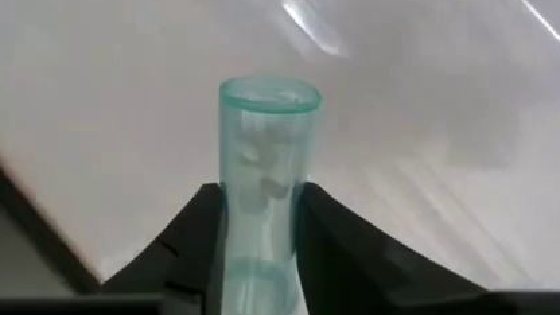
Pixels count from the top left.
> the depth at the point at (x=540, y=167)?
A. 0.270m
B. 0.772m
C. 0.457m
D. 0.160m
D. 0.160m
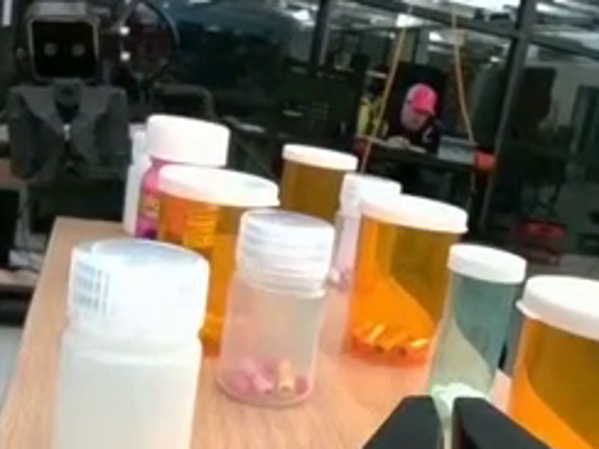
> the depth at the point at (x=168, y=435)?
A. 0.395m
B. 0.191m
B. 0.191m
